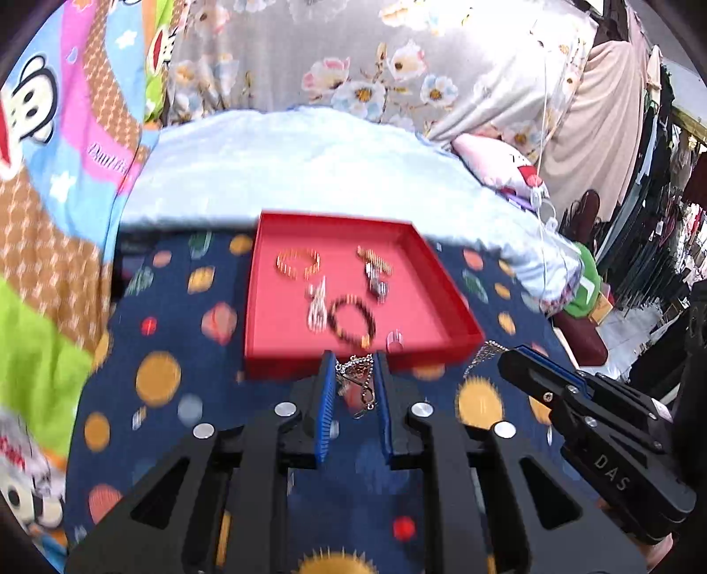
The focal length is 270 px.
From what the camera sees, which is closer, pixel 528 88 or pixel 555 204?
pixel 528 88

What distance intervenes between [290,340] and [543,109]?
4.475 feet

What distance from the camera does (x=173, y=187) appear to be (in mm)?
386

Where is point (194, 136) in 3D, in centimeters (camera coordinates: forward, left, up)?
(61.8, 47.6, 45.1)

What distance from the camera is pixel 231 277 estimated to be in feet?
1.068

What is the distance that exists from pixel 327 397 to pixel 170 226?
0.394m

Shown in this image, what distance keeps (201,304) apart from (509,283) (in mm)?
518

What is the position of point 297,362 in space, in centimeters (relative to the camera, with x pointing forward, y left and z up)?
(21.9, 4.7, -6.3)

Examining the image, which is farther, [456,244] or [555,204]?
[555,204]

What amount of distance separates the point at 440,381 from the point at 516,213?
78.5cm

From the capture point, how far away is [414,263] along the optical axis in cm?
41.7

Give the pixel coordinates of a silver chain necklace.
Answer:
(355, 366)

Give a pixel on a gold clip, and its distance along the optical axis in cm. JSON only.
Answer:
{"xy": [375, 258], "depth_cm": 40.5}

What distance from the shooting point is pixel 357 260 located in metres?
0.405

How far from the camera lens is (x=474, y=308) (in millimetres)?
384

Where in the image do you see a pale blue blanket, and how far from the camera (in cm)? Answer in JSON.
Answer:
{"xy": [287, 163], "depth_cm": 55.4}

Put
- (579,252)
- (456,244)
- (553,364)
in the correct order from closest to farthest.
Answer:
(553,364) → (456,244) → (579,252)

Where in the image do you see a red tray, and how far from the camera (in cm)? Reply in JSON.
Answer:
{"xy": [265, 353], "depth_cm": 20.4}

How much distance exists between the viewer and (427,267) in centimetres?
38.6

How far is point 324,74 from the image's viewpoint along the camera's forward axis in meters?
0.819

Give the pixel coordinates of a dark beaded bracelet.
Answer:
(352, 322)

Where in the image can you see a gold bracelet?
(298, 262)

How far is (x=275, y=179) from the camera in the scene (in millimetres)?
483
